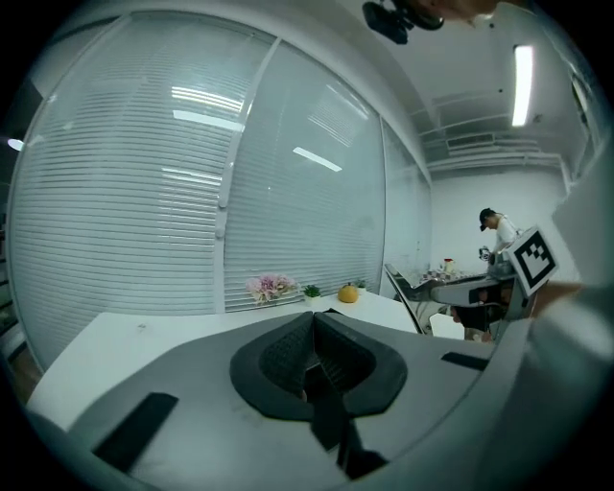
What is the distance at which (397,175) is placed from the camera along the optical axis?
1.271m

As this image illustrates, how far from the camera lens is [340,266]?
0.787m

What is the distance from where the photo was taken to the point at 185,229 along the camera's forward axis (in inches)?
14.74

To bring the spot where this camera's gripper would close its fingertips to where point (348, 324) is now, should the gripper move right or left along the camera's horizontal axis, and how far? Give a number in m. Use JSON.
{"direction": "right", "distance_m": 0.019}

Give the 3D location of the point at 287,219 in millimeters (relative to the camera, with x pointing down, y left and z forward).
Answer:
(-105, 90, 587)

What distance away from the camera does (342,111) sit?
2.517ft

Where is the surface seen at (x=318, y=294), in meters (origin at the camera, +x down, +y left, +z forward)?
(0.218, -0.043, 0.602)

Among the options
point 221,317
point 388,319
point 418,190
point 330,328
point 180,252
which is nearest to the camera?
point 330,328

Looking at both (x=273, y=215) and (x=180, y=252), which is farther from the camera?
(x=273, y=215)

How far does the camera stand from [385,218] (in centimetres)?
108.5

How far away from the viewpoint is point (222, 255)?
0.438 meters

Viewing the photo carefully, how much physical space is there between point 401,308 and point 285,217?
68.4cm

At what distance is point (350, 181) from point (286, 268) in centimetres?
63.3

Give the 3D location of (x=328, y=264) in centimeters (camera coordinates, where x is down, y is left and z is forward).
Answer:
(10.2, -10.1, 73.5)

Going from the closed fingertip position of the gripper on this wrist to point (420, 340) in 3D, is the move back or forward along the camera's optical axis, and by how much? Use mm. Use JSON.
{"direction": "back", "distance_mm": 57}

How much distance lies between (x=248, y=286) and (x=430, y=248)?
3.259m

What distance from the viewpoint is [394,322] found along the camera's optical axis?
1.525 ft

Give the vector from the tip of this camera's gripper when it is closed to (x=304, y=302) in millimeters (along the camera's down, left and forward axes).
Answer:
(209, 28, 514)

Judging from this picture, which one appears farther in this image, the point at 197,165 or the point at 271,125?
the point at 271,125

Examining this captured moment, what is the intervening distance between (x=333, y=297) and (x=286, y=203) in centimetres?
50.9

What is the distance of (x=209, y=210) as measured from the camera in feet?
1.355

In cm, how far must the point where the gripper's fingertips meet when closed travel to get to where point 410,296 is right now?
18.5

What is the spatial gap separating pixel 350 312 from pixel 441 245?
3118 mm

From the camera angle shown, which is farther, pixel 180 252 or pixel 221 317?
pixel 221 317

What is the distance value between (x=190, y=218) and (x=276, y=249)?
32.7cm

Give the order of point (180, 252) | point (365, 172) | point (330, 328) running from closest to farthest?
point (330, 328)
point (180, 252)
point (365, 172)

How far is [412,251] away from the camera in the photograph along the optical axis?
1.577 m
